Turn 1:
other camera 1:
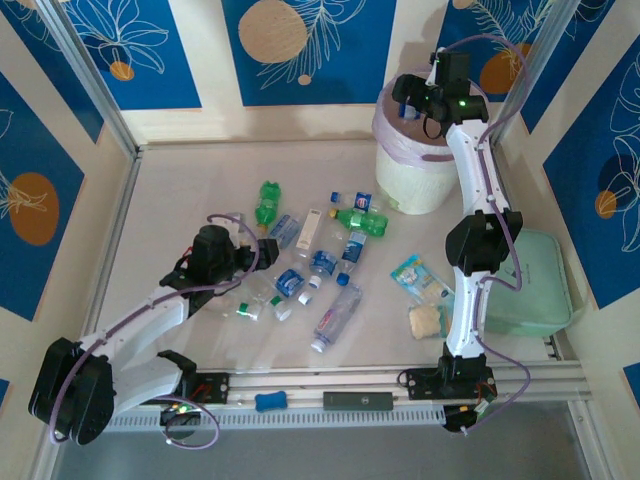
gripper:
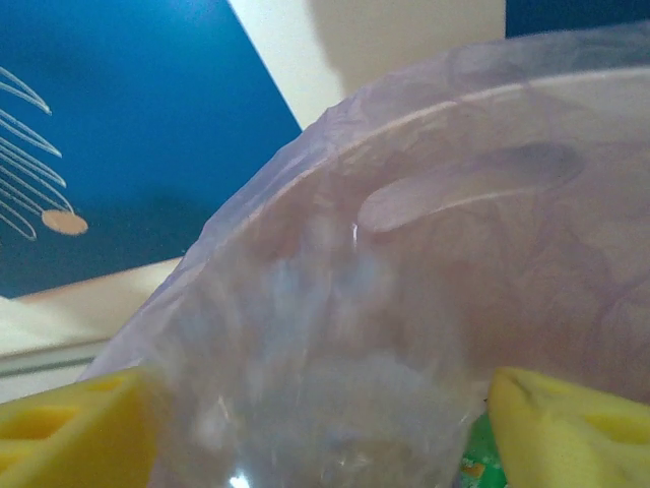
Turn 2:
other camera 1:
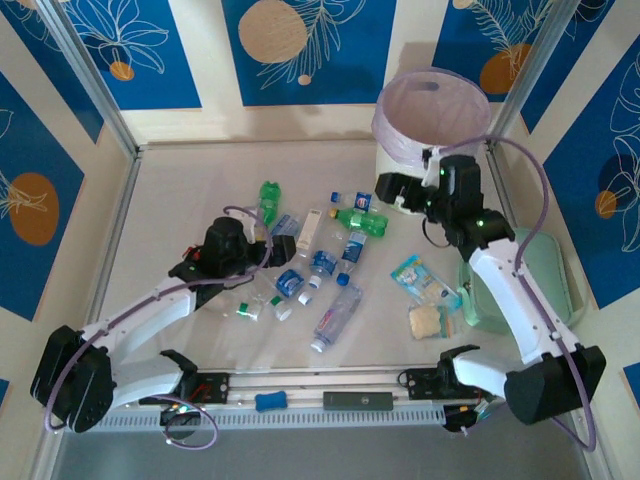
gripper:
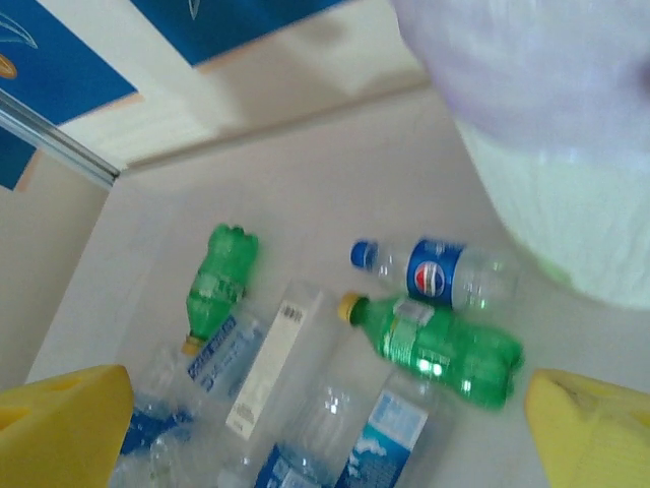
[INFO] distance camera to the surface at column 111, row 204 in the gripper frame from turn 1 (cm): 31.5
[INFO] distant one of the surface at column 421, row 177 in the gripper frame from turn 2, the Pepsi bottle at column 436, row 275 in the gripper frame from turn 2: surface at column 421, row 177 in the gripper frame from turn 2
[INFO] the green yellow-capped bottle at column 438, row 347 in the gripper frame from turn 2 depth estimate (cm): 30.4
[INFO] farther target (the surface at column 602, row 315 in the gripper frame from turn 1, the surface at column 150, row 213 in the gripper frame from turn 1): surface at column 150, row 213 in the gripper frame from turn 1
